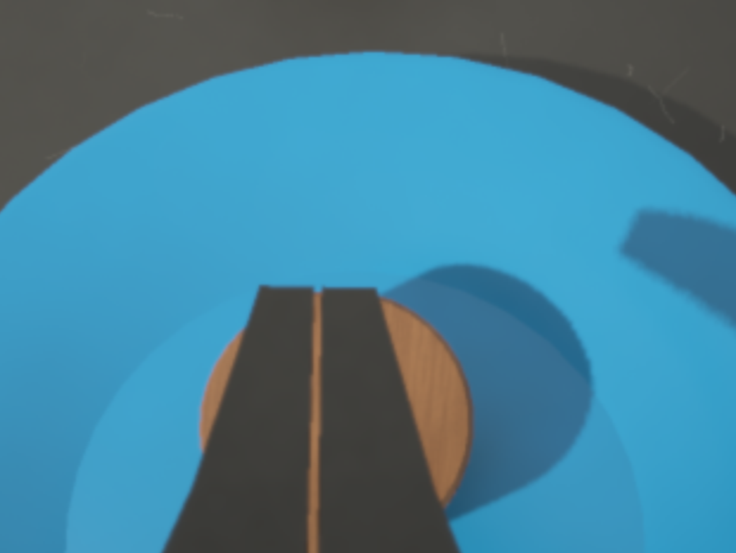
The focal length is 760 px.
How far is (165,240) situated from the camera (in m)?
0.164

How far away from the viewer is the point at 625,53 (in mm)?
178

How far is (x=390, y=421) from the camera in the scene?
71 millimetres

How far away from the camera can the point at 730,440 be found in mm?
137

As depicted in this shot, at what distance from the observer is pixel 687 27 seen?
17.8cm

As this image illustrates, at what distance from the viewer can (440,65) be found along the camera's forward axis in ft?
0.522

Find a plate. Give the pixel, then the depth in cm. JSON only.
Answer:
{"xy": [578, 331], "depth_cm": 15.3}
